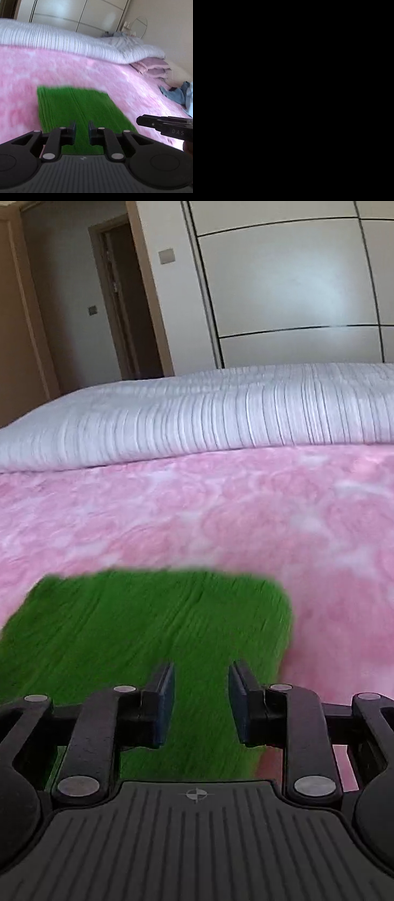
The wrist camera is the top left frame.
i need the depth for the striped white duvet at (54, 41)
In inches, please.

25.1 in

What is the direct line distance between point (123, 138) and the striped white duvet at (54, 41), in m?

0.722 m

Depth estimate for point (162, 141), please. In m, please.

0.324 m

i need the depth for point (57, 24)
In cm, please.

166.9 cm

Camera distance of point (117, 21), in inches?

80.1 in

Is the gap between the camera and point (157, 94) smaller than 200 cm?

yes

